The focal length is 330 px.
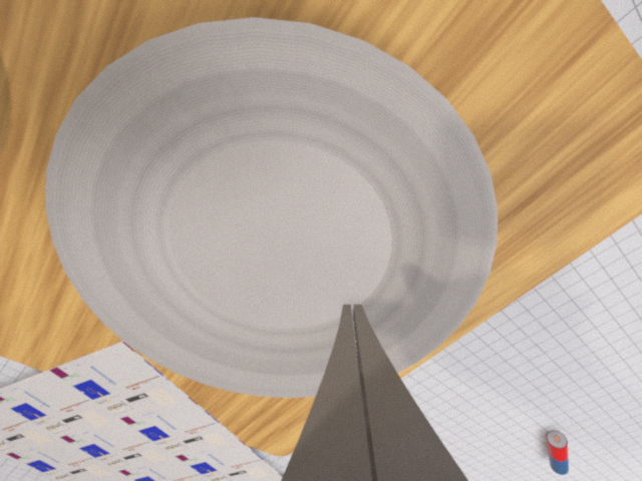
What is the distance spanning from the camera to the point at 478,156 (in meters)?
0.12

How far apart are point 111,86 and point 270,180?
6.7 cm

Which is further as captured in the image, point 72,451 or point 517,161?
point 72,451

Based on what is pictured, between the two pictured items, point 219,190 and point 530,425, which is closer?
point 219,190

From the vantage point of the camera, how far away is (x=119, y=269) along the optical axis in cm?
16.6

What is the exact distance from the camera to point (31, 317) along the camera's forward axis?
0.671ft

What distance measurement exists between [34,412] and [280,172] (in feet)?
0.95

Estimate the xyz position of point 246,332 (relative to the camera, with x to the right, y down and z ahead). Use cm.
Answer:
(-4.6, 5.6, 20.1)

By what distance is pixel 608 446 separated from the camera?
0.29 m

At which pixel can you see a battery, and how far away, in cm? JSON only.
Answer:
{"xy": [558, 452], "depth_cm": 26.9}

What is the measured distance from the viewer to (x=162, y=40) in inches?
4.15

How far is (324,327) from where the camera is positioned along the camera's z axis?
20.1cm

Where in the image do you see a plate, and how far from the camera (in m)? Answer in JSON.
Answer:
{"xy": [269, 203], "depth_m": 0.157}

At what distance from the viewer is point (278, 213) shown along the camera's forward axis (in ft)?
0.53

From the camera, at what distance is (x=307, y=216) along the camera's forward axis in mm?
161

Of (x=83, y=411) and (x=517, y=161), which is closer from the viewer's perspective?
(x=517, y=161)

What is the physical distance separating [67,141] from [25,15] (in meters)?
0.05

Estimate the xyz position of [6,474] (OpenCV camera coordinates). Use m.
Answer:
(-0.311, 0.232, 0.326)

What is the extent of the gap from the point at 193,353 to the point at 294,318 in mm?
64
